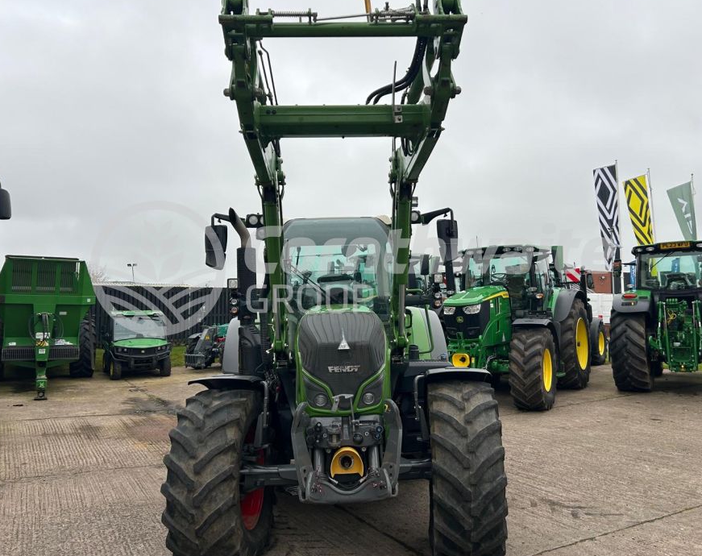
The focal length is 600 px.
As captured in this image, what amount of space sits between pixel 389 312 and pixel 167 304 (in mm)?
19753

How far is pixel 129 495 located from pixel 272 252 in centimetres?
256

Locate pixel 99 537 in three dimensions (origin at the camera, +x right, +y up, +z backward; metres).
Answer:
(-1.75, -1.81, -4.19)

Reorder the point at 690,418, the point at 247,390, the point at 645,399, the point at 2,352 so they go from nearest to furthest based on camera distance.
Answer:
the point at 247,390 < the point at 690,418 < the point at 645,399 < the point at 2,352

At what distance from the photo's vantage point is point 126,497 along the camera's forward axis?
507 cm

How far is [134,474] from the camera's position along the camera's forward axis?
19.1ft

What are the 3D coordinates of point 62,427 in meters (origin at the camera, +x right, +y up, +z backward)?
(-3.97, -2.06, -8.25)

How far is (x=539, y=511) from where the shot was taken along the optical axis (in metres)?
4.54

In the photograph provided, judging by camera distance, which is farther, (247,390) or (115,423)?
(115,423)

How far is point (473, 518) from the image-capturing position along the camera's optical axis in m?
3.34

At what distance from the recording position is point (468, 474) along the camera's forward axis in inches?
132

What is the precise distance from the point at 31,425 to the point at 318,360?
21.7 ft

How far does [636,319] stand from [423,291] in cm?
485

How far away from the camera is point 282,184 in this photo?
4.54m

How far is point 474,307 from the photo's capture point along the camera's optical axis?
9.22 m

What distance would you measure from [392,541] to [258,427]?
3.86 feet

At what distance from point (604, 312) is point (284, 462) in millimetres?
19860

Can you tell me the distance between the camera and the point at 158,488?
5289 mm

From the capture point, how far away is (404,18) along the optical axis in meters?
3.39

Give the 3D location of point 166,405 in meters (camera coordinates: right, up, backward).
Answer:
(-3.15, -2.18, -10.22)

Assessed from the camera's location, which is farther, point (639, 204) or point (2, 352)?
point (639, 204)

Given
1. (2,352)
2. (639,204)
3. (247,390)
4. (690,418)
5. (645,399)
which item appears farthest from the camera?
(639,204)
